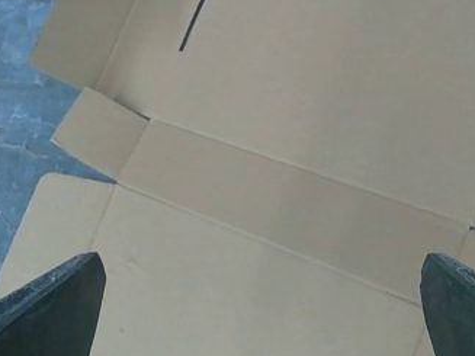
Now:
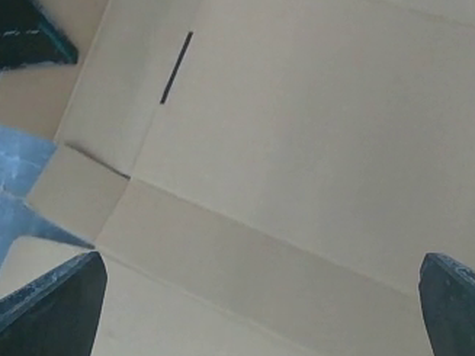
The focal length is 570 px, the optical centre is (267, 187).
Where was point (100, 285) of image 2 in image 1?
on the gripper
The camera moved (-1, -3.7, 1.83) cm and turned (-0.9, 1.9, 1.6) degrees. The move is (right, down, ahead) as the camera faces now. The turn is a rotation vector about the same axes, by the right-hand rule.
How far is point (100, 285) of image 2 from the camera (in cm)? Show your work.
In image 1: it moves with the camera, so can't triangulate
Depth by eye ≈ 14.9 cm
